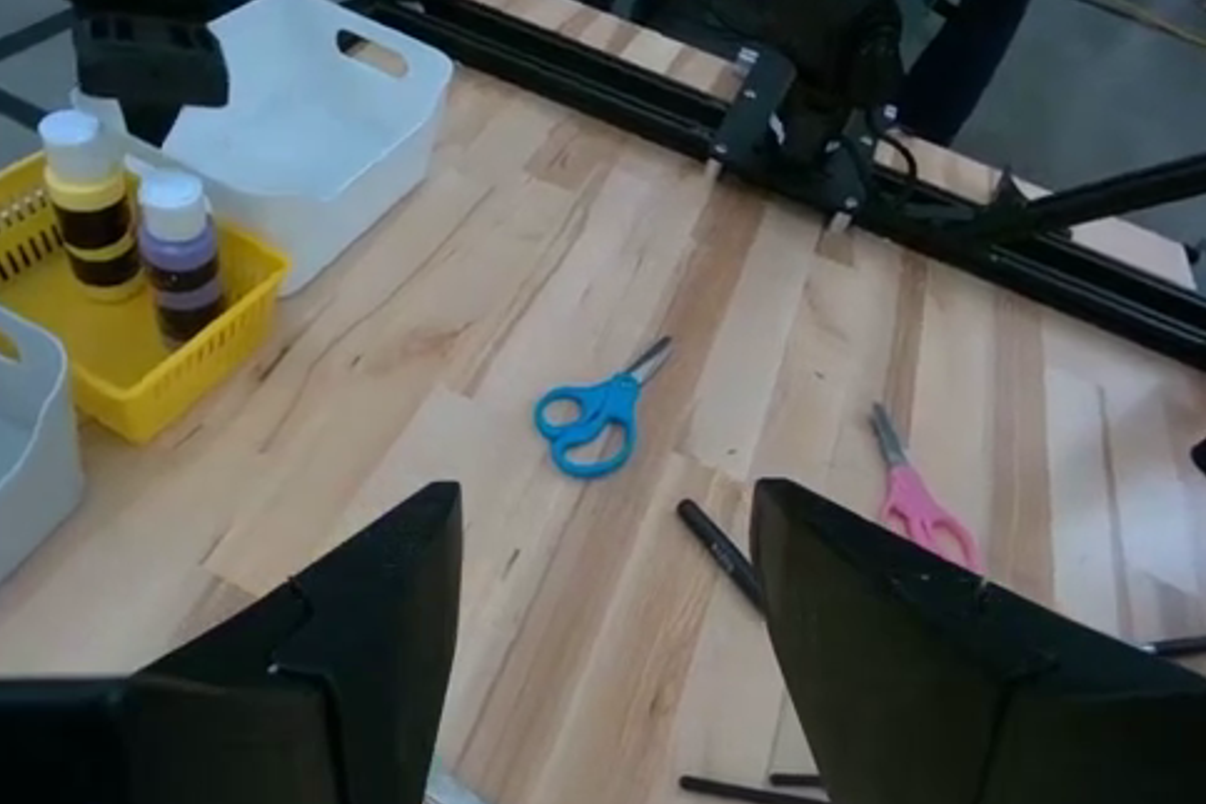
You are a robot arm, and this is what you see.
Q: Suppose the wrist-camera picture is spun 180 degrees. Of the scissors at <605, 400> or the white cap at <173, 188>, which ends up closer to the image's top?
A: the scissors
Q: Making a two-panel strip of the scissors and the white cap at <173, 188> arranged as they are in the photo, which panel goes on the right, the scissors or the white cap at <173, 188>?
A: the scissors
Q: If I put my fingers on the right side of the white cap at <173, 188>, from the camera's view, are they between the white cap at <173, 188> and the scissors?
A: yes
